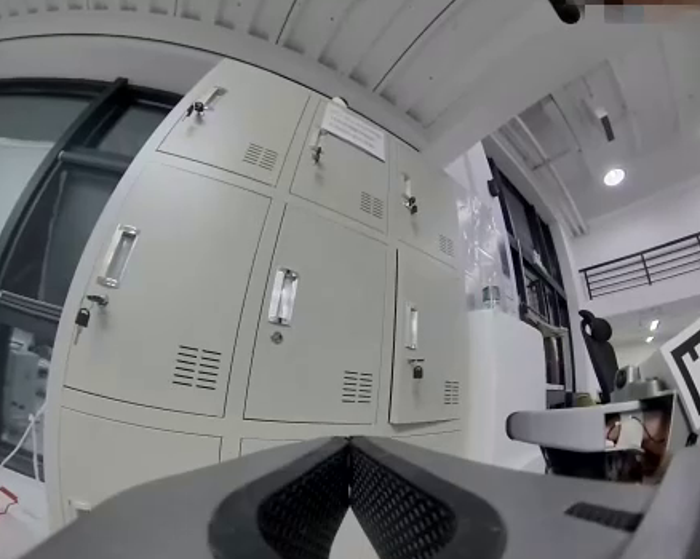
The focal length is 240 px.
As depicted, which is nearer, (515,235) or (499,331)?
(499,331)

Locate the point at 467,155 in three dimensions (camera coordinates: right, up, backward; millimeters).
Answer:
(1250, 1363, -2365)

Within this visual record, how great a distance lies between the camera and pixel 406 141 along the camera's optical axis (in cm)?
166.6

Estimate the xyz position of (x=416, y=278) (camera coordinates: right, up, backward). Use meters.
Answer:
(0.174, 0.004, -0.624)

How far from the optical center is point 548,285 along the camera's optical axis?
3.565 m

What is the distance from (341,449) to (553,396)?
1.732m

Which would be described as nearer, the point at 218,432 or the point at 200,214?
the point at 218,432

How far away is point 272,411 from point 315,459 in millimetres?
335

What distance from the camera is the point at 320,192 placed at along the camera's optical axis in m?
0.555

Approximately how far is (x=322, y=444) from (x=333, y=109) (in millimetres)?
861

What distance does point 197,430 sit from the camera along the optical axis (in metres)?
0.285

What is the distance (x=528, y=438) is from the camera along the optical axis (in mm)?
127

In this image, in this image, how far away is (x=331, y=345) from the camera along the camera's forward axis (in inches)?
17.50

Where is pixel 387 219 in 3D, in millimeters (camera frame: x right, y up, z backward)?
(100, 161, -640)

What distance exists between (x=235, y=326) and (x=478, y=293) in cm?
81.1

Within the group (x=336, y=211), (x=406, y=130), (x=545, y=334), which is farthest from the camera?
(x=545, y=334)

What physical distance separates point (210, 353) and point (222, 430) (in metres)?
0.124

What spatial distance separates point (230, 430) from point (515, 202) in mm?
5083

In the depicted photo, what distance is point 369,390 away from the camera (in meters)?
0.452

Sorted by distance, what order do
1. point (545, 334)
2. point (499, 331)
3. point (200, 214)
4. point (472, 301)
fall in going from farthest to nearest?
point (545, 334) > point (472, 301) > point (499, 331) > point (200, 214)

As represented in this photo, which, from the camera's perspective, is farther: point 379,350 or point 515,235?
point 515,235

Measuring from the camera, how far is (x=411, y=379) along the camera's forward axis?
20.17 inches

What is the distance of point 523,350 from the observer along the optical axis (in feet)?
2.424
